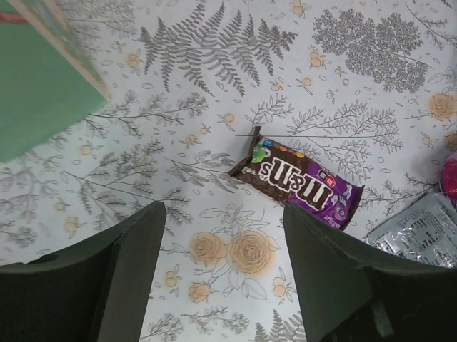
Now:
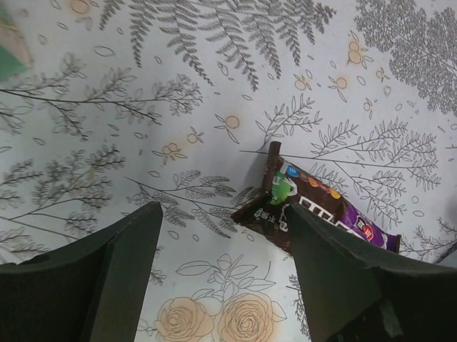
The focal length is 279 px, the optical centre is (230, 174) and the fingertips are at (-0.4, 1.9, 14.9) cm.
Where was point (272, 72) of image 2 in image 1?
[253, 82]
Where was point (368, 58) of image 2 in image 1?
[327, 61]
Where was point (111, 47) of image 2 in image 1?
[151, 83]
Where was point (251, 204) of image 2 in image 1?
[239, 164]
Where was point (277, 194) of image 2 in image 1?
[256, 156]
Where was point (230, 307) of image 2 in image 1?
[237, 239]
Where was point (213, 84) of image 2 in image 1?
[214, 95]
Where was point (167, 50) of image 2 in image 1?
[184, 79]
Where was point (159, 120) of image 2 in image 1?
[182, 121]
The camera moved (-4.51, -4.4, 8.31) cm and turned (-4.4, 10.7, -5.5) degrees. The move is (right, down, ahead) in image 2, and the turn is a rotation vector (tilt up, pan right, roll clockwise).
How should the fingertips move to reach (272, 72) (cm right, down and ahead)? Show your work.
Match in image 1: (253, 82)
Lens distortion: small
Corrected for the turn = (253, 82) rotated by (4.4, -10.7, 5.5) degrees = (211, 58)
Parallax in x = 211 - 272 = -61 px
Pixels from centre = 211 - 230 = -19 px
Depth = (focal length * move right - pixels from centre * move ahead) / parallax = (279 * (-4.51) - (-19) * 8.31) / (-61) = (-1258.29 - (-157.89)) / (-61) = -1100.4 / (-61) = 18.0 cm
Right of the camera = (x - centre x) * depth / focal length = (272 - 230) * 18.0 / 279 = 2.7 cm
Down from the camera = (y - centre y) * depth / focal length = (72 - 174) * 18.0 / 279 = -6.6 cm
Offset = (right, down, depth) - fingertips = (2.7, -6.6, 18.0) - (-0.4, 1.9, 14.9) = (3.1, -8.5, 3.1) cm
Between the fingers? no
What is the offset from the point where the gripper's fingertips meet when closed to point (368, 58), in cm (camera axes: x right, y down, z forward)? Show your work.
Match in image 1: (327, 61)
Lens distortion: small
Corrected for the turn = (327, 61) rotated by (4.4, -10.7, 5.5) degrees = (285, 49)
Parallax in x = 285 - 368 = -83 px
Pixels from centre = 285 - 230 = 55 px
Depth = (focal length * move right - pixels from centre * move ahead) / parallax = (279 * (-4.51) - 55 * 8.31) / (-83) = (-1258.29 - 457.05) / (-83) = -1715.34 / (-83) = 20.7 cm
Right of the camera ≈ 10.4 cm
Down from the camera ≈ -8.8 cm
Offset = (right, down, depth) - fingertips = (10.4, -8.8, 20.7) - (-0.4, 1.9, 14.9) = (10.8, -10.7, 5.8) cm
Between the fingers? no
